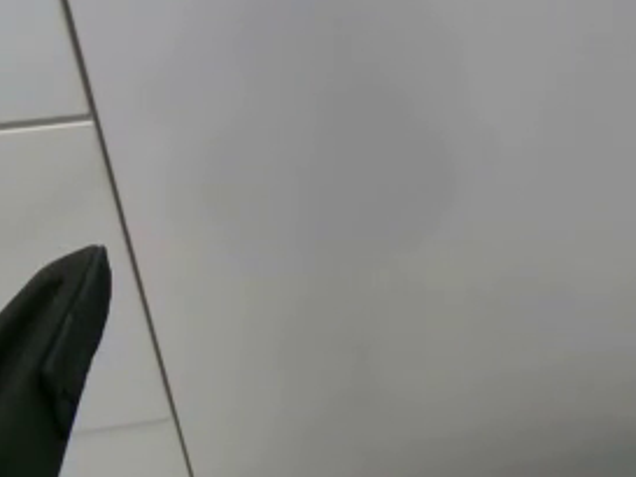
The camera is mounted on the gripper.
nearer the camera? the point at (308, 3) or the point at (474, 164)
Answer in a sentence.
The point at (308, 3) sits closer.

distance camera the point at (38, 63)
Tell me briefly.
Somewhere near 29.7 centimeters.

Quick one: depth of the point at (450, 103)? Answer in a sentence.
The point at (450, 103) sits about 34.0 centimeters away.

